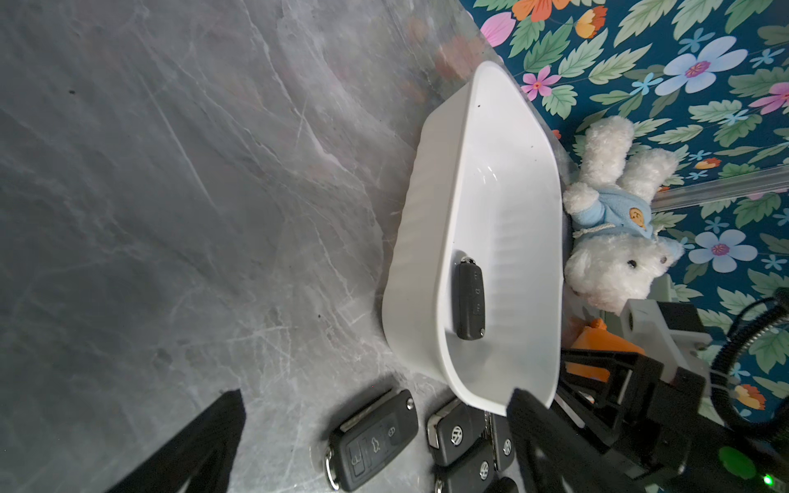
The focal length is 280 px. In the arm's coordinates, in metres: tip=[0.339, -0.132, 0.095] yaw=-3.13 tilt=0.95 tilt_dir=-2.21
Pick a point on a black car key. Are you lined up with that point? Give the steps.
Black car key: at (368, 440)
Going straight down, the gripper lands at: (289, 371)
Gap right in the image ≈ 0.047 m
Gap up in the image ≈ -0.040 m
Image right, in the arm's axes = (cos(yaw), sin(yaw)) = (cos(-3.13), sin(-3.13)) = (-1.000, -0.012)
Image up, in the arm's axes = (-sin(yaw), cos(yaw)) = (0.012, -1.000)
Move = gap right × image right + gap up × image up = 0.047 × (-1.000, -0.012) + (-0.040) × (0.012, -1.000) = (-0.047, 0.039) m
Target = tip + move = (0.339, -0.132) + (-0.047, 0.039) = (0.292, -0.093) m
Length of the move = √((-0.047)² + 0.039²) = 0.061 m
Lined up (within 0.02 m)? 0.061 ≥ 0.02, so no
